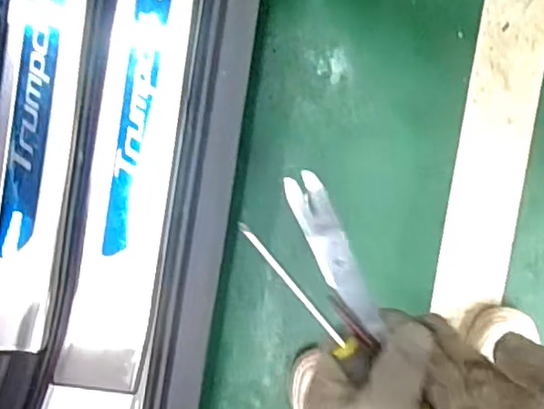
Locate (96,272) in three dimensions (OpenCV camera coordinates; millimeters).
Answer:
(-171, 66, 603)

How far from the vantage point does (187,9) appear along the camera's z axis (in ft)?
1.88

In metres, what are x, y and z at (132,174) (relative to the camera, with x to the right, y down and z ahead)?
(-0.133, -0.029, 0.589)

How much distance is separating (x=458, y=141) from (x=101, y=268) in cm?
58.8

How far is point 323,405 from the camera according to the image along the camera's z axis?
386 mm

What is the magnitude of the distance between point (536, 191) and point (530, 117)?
0.362 ft

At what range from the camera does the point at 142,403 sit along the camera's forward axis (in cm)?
64.2

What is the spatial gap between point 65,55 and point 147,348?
29.0 cm

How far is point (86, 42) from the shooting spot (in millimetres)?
529

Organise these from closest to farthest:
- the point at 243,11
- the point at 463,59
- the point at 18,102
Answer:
the point at 18,102 → the point at 243,11 → the point at 463,59

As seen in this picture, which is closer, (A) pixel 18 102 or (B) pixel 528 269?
(A) pixel 18 102

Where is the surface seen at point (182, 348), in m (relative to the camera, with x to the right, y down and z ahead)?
(-0.100, 0.157, 0.694)

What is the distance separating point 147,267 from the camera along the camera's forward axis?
0.60 meters

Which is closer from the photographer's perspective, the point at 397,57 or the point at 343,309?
the point at 343,309

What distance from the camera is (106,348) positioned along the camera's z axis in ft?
1.94

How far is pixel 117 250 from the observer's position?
606 mm

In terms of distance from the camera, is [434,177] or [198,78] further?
[434,177]

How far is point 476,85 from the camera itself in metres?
0.94

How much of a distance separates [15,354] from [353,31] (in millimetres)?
663

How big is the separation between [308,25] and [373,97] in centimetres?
14.7

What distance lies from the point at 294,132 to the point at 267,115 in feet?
0.16

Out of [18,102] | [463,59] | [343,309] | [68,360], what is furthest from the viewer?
[463,59]

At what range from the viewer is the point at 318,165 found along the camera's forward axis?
3.154 ft
